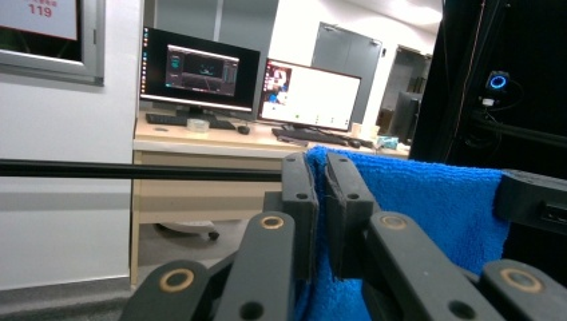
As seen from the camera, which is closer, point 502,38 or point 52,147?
point 52,147

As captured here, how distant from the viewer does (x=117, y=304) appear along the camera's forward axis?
122.8 cm

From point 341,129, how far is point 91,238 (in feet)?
4.857

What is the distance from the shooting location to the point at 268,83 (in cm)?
168.6

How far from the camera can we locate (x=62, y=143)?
3.363 ft

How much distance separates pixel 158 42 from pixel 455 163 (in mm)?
1588

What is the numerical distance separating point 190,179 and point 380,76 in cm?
473.8

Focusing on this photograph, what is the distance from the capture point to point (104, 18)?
0.956m

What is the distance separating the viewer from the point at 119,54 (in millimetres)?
1020

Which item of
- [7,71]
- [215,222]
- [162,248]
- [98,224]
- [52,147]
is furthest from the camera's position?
[215,222]

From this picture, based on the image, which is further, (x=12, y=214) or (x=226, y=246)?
(x=226, y=246)

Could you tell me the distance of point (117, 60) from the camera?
1.022 m

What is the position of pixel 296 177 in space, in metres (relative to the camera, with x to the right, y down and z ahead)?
(0.004, 0.005, 0.091)

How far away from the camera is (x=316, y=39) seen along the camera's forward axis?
4.328 metres

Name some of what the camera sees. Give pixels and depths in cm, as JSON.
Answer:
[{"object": "blue towel", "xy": [429, 201], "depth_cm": 16.2}]

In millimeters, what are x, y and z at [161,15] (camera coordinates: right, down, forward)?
(-666, -788, 1562)

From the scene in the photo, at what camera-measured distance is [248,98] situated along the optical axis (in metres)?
1.691

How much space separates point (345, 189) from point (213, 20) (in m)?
1.828
